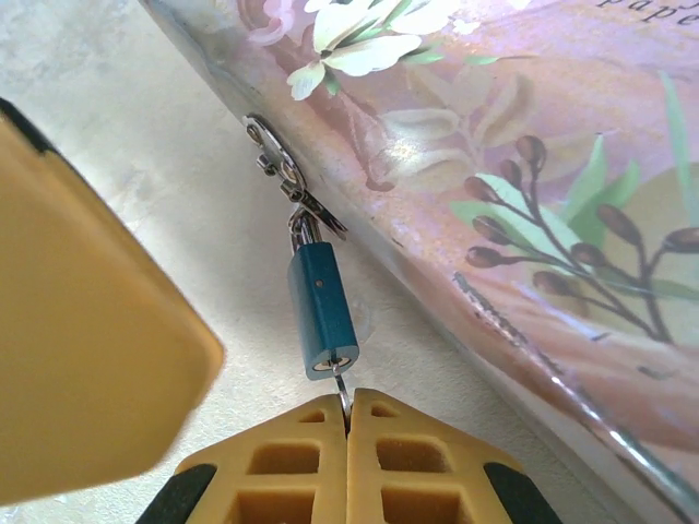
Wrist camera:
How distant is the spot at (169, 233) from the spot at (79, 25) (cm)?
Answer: About 26.8 centimeters.
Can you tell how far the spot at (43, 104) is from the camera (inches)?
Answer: About 12.1 inches from the camera.
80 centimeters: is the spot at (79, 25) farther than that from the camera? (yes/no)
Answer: no
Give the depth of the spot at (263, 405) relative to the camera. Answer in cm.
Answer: Roughly 14.5 centimeters from the viewpoint.
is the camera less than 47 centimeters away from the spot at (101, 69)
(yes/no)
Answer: yes
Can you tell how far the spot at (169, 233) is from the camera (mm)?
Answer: 199 millimeters, roughly.
